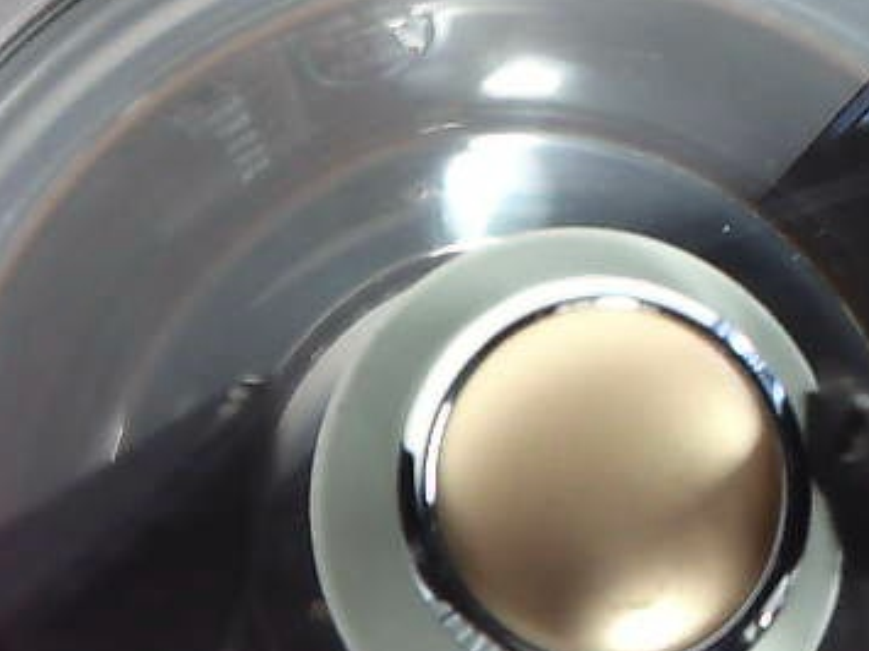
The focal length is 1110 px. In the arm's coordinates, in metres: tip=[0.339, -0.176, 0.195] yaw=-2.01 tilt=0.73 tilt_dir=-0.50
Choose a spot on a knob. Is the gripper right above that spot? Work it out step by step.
Knob: pixel (591, 495)
Spot straight below the gripper: (543, 404)
Gap right in the image ≈ 0.005 m
Gap up in the image ≈ -0.012 m
Image right, in the arm's axes = (cos(yaw), sin(yaw)) = (cos(-2.01), sin(-2.01)) = (-0.425, -0.905)
Image up, in the arm's axes = (-sin(yaw), cos(yaw)) = (0.905, -0.425)
Move = gap right × image right + gap up × image up = 0.005 × (-0.425, -0.905) + (-0.012) × (0.905, -0.425) = (-0.013, 0.001) m
New position = tip + move = (0.339, -0.176) + (-0.013, 0.001) = (0.326, -0.175) m
Length of the move = √((-0.013)² + 0.001²) = 0.013 m
Lined up (within 0.02 m)? 0.013 < 0.02, so yes
